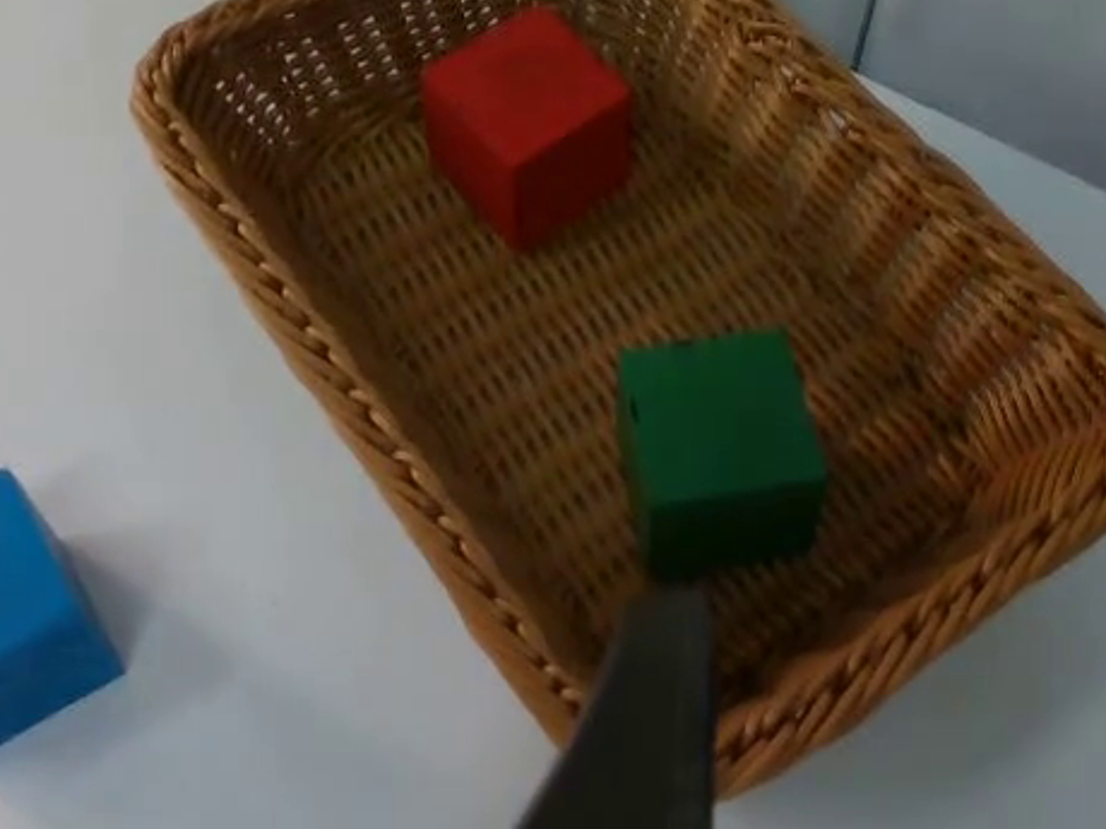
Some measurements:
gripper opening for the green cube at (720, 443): 2.1in
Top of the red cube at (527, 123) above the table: 2.5in
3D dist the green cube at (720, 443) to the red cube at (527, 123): 4.9in
